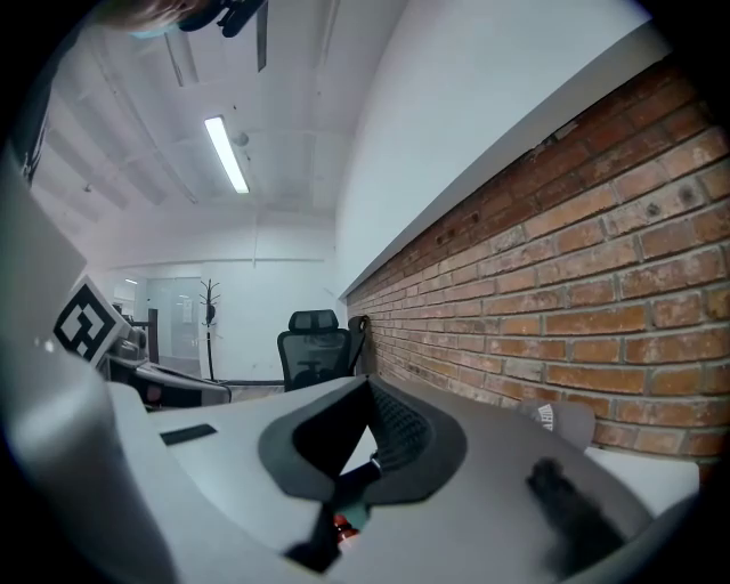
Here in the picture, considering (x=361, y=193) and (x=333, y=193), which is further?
(x=333, y=193)

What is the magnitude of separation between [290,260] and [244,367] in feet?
6.562

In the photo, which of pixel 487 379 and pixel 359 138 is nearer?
pixel 487 379

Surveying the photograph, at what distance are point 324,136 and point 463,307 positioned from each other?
7.833 ft

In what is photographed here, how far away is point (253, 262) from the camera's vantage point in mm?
2652

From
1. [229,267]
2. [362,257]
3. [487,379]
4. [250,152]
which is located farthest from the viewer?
[229,267]

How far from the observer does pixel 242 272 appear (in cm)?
256.3

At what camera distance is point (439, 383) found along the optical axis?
2.159 ft

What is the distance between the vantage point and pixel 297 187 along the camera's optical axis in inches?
99.73

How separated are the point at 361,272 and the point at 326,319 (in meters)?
0.460

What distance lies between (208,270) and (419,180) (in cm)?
347.4

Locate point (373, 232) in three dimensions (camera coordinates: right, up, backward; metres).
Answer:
(0.035, 0.377, -1.062)

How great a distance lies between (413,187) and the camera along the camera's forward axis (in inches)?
23.40

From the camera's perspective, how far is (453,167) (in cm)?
39.0

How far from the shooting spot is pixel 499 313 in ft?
1.392

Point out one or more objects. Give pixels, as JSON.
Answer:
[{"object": "bottle", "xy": [339, 524]}]

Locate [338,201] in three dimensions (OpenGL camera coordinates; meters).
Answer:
(-0.516, 1.561, -2.765)

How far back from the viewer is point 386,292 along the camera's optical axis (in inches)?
49.16
